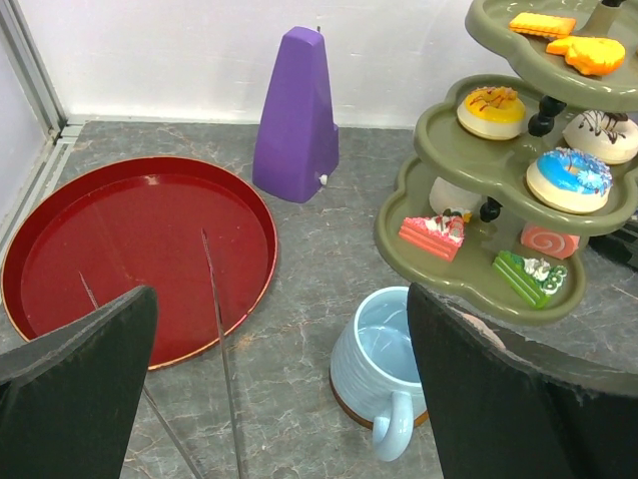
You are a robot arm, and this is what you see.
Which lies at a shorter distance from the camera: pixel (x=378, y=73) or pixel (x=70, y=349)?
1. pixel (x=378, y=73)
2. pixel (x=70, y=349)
2
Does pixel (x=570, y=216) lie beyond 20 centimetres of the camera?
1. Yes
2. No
1
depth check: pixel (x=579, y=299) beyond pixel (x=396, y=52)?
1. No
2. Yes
1
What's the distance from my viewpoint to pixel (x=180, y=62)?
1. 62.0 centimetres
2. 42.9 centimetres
1
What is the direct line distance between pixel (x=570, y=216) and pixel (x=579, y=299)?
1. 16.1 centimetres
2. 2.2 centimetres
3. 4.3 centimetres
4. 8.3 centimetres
1
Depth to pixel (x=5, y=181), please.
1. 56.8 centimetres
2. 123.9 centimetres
1
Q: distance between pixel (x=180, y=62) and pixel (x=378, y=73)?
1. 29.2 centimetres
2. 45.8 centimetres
1
